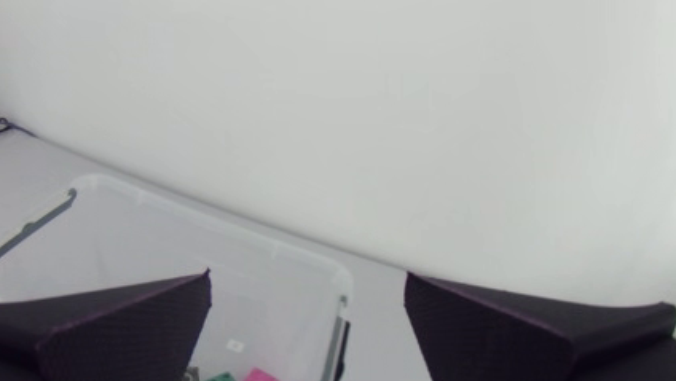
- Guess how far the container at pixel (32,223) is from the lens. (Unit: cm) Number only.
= 23.2
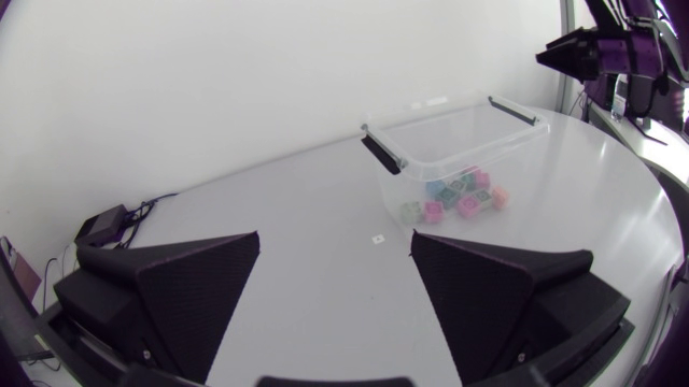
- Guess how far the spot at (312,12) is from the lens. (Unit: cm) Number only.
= 50.6
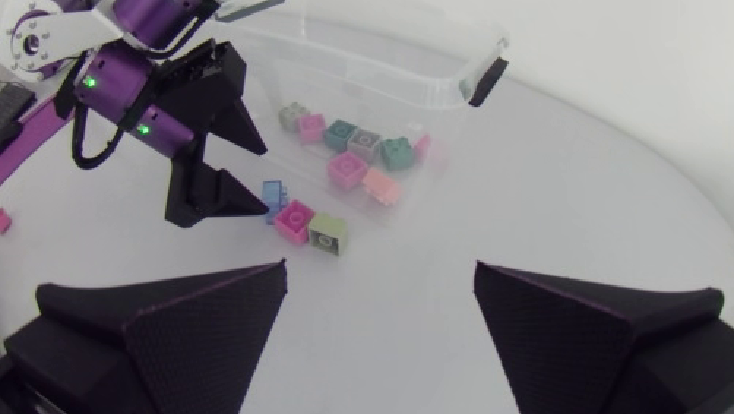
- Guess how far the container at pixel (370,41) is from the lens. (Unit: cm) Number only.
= 36.7
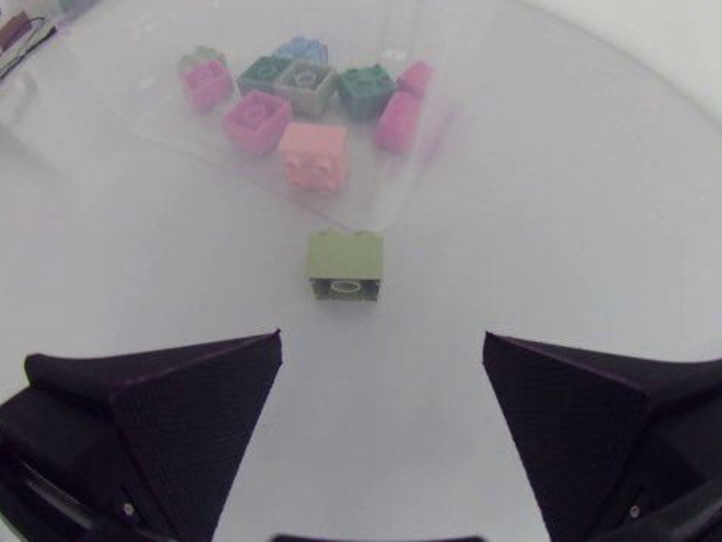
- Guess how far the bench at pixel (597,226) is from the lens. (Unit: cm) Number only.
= 18.2
